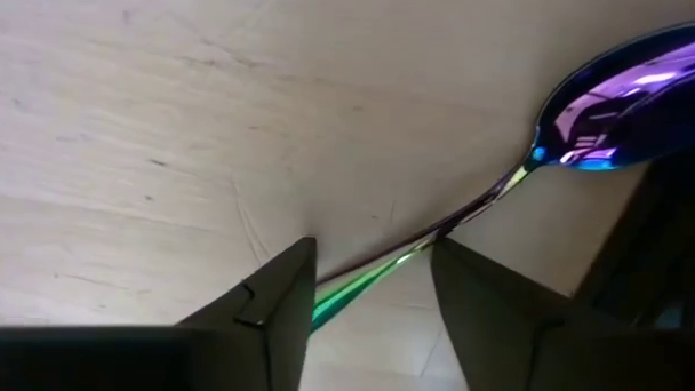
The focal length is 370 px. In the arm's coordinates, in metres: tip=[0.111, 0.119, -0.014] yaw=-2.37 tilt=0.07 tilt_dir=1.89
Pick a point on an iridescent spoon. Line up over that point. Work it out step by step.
Iridescent spoon: at (621, 111)
Spot straight below the gripper: (372, 249)
Offset right in the image ≈ 0.050 m
Offset up in the image ≈ 0.044 m
Image right, in the arm's axes = (cos(yaw), sin(yaw)) = (cos(-2.37), sin(-2.37)) = (-0.717, -0.697)
Image up, in the arm's axes = (-sin(yaw), cos(yaw)) = (0.697, -0.717)
Move = offset right × image right + offset up × image up = 0.050 × (-0.717, -0.697) + 0.044 × (0.697, -0.717) = (-0.005, -0.066) m
Target = tip + move = (0.111, 0.119) + (-0.005, -0.066) = (0.106, 0.053) m
Distance to move = √((-0.005)² + (-0.066)²) = 0.066 m
Already lined up (within 0.02 m)? 0.066 ≥ 0.02, so no
